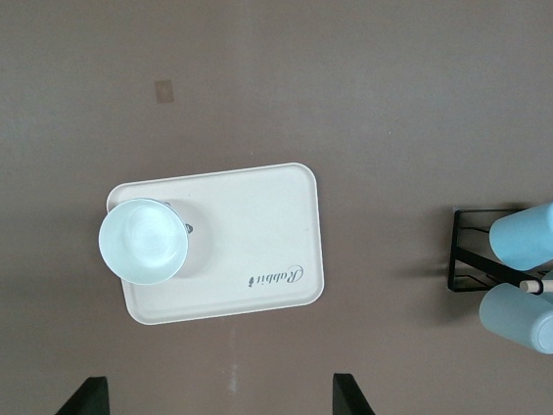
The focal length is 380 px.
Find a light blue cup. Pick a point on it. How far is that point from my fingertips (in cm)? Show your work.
Where the fingertips would meet: pixel (222, 382), depth ~ 16.4 cm
Light blue cup: pixel (523, 235), depth ~ 45.8 cm
Forward = object depth - fingertip depth = 45.8 - 16.4 = 29.4 cm
Right of the fingertips ~ 34.7 cm
Down from the fingertips ~ -6.7 cm
Straight-line distance = sqrt(forward**2 + right**2 + down**2) = sqrt(29.4**2 + 34.7**2 + (-6.7)**2) = 46.0 cm
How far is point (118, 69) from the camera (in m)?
0.518
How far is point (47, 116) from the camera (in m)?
0.527
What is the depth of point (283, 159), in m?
0.553
